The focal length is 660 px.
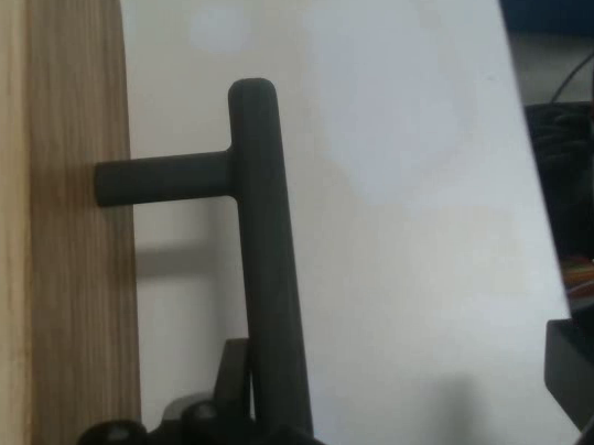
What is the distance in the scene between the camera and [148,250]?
26.4 centimetres

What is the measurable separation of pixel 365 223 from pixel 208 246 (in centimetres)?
6.4

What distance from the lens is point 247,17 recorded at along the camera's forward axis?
29.6cm

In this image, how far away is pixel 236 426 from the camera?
0.390 feet

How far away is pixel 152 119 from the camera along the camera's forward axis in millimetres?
281

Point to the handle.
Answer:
(262, 250)

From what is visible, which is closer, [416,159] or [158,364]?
[158,364]

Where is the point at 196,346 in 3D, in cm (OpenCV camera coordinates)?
(-3.8, 4.8, 25.4)

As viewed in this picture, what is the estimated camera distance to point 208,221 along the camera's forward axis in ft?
0.88

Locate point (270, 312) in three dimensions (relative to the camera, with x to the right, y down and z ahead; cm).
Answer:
(-0.7, 2.2, 16.4)

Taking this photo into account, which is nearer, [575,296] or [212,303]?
[212,303]

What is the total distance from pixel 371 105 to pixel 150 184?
133mm

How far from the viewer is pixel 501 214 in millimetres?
274

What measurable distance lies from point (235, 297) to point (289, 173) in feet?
0.19

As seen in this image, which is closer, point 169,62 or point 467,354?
point 467,354

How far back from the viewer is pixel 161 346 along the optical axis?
9.98 inches

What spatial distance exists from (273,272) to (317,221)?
4.14 inches

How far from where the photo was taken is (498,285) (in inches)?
10.43
